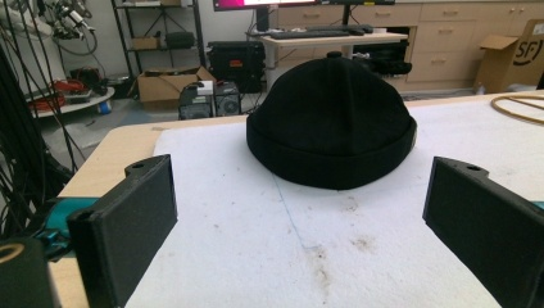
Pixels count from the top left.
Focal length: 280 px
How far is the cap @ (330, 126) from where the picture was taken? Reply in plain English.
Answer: From the viewpoint of this photo, the cap @ (330, 126) is 267 mm away.
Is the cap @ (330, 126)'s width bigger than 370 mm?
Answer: No
